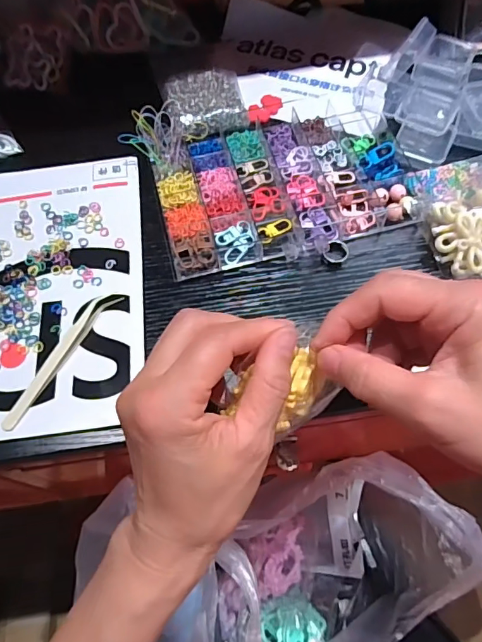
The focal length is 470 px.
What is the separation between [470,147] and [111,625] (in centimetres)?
43.7

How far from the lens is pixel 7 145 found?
1.408 ft

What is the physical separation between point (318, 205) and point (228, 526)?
10.35 inches

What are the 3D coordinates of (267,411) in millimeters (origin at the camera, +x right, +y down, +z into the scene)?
(13, 44, 229)

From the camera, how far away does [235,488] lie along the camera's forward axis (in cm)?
22.4

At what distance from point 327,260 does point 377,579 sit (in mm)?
313

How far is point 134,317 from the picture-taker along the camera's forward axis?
1.174ft

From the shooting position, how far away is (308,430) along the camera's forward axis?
514mm

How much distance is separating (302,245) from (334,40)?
0.255 metres

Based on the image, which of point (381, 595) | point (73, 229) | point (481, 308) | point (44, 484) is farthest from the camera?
point (44, 484)

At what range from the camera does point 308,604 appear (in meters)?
0.440

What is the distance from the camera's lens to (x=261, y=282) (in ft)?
1.221

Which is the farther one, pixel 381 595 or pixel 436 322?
pixel 381 595

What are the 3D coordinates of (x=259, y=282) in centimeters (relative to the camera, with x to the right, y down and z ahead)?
(1.5, -3.0, 37.2)

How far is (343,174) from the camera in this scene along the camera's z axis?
0.409 m

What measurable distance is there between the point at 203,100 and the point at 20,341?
0.880 feet

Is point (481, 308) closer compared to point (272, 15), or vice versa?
point (481, 308)

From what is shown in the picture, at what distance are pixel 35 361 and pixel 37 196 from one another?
0.152m

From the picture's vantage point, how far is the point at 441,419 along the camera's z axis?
0.678 ft

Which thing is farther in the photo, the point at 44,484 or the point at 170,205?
the point at 44,484

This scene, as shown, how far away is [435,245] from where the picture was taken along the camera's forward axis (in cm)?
35.9

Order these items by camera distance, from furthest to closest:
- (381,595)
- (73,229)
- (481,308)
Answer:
(381,595) → (73,229) → (481,308)

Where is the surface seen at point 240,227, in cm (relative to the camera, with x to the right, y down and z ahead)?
(0.0, -7.6, 38.4)
